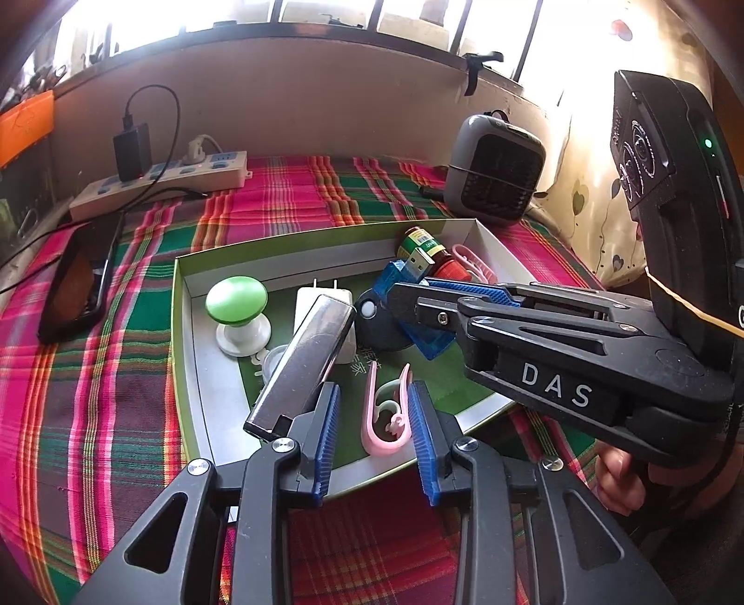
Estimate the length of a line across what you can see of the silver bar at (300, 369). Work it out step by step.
True size: about 2.1 cm
Edges: (281, 358), (322, 382)
Size in the image = sqrt((322 - 281)^2 + (382 - 358)^2) = 48 px
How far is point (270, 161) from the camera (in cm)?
35.2
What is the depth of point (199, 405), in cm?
12.0
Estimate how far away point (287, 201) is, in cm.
27.3
